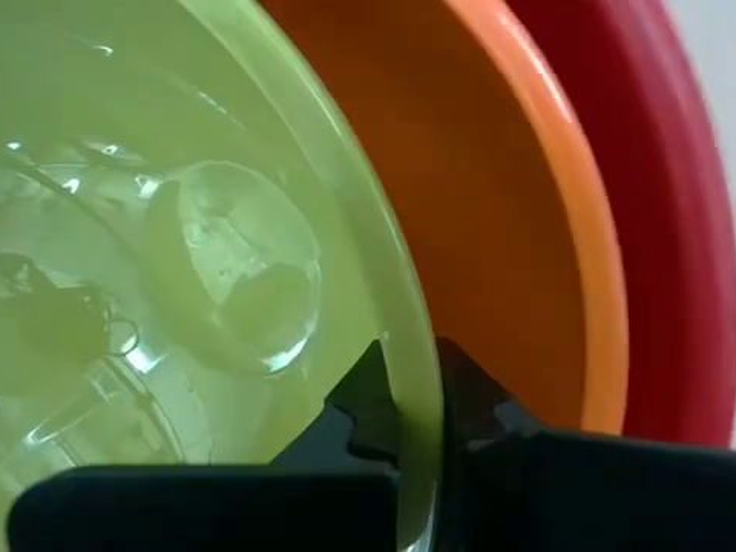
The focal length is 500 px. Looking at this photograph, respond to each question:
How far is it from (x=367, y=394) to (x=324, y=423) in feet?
0.038

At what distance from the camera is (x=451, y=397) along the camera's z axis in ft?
0.248

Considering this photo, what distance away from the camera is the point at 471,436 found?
63mm

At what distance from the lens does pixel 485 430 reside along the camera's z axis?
0.065 m

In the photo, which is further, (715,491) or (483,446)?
(483,446)

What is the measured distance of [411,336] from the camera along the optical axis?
8.0 centimetres

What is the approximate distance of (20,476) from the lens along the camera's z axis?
0.483ft

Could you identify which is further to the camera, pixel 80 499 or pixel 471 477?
pixel 471 477

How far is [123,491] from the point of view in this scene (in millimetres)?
34

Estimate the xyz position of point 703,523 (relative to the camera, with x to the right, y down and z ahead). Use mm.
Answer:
(24, 18, 37)

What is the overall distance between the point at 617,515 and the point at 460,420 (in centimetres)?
3.1

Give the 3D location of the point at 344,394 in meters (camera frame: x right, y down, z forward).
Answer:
(-0.004, 0.018, 0.076)

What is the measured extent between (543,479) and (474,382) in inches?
1.44

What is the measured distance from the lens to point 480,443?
0.061m

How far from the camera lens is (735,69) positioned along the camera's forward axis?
0.589 ft

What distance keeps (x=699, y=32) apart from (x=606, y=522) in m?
0.202

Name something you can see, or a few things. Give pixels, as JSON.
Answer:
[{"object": "round glossy orange plastic bowl", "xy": [517, 244]}]

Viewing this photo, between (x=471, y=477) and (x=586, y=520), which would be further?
(x=471, y=477)
